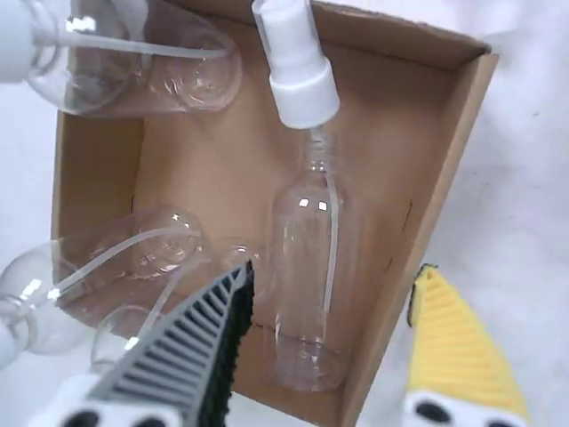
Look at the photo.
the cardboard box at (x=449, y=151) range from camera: 4.9 in
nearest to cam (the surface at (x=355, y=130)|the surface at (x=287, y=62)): The surface at (x=287, y=62)
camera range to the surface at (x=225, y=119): 7.8 in
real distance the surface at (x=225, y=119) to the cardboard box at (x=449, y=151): 4.4 in
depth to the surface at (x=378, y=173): 7.2 in
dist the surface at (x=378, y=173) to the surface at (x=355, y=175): 0.4 in
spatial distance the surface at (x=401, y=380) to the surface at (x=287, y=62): 6.6 in
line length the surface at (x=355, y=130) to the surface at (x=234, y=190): 2.6 in
